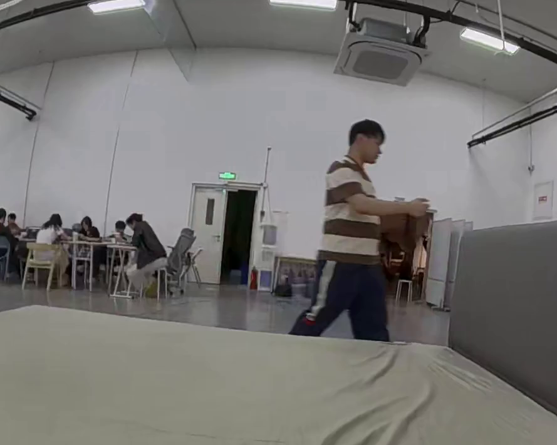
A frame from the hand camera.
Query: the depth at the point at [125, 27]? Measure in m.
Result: 6.64 metres
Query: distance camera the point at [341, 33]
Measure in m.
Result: 6.58 metres
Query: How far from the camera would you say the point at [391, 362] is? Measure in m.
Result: 1.08 metres
